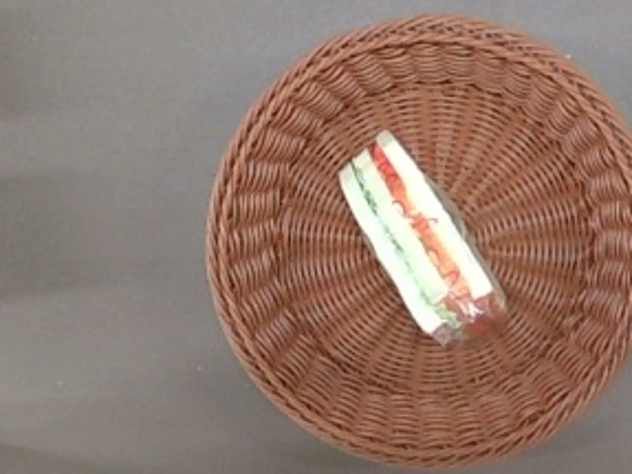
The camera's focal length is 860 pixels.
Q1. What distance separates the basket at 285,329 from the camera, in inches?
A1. 23.7

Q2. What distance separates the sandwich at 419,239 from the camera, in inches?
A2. 19.9

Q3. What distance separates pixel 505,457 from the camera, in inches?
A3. 22.0

